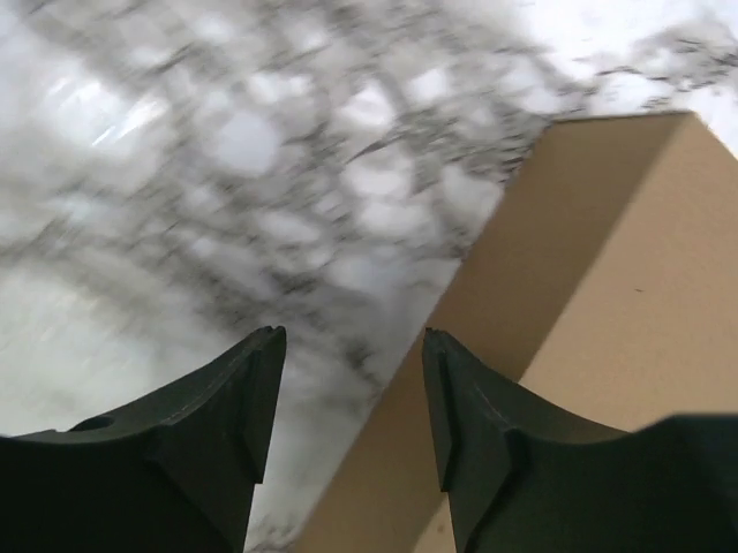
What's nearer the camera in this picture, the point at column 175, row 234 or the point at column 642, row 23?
The point at column 175, row 234
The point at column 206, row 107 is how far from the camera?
~142mm
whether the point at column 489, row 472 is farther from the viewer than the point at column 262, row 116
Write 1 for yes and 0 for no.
0
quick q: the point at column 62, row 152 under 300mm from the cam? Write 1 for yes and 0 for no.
1
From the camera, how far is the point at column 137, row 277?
~149mm
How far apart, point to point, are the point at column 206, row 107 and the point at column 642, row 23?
~172mm
